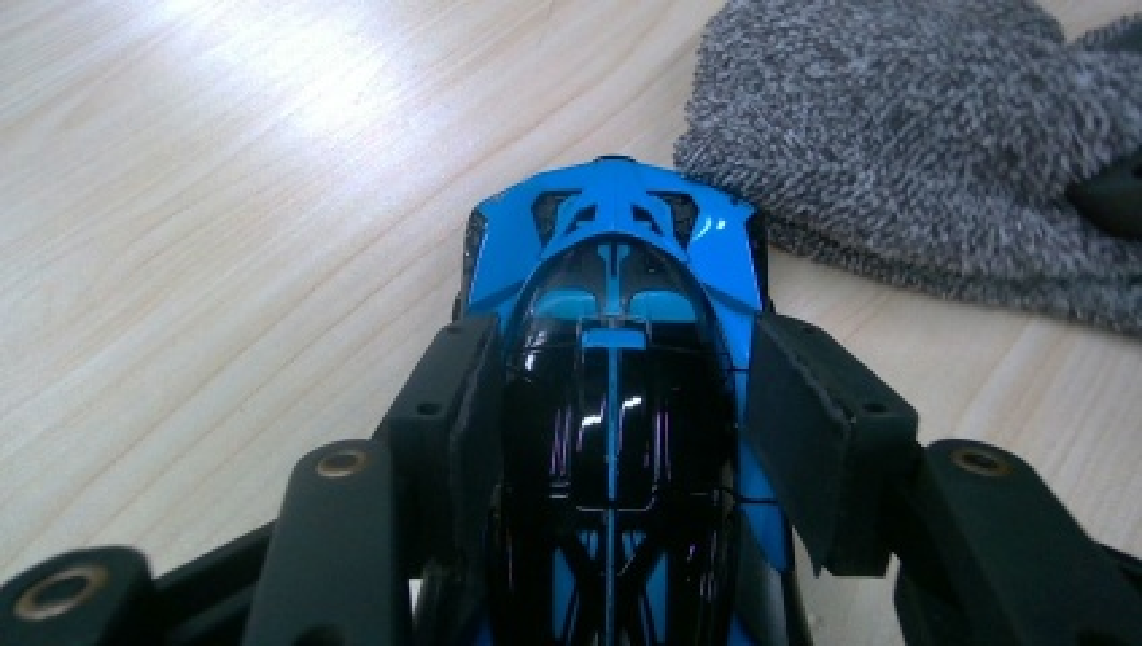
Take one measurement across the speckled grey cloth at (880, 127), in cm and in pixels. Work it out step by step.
Actual span ≈ 8.7 cm
Opposite edges: (696, 90), (1095, 171)
Span in the image = √((1095 - 696)² + (171 - 90)²) = 407 px
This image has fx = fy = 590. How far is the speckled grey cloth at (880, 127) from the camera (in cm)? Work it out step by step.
Distance = focal length · actual span / span in the image = 590 · 8.7 / 407 = 12.6 cm
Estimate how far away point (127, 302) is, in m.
0.16
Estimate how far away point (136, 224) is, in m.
0.17
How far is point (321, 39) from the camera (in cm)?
20.3
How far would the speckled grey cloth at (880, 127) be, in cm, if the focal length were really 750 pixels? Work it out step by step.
Distance = focal length · actual span / span in the image = 750 · 8.7 / 407 = 16.0 cm
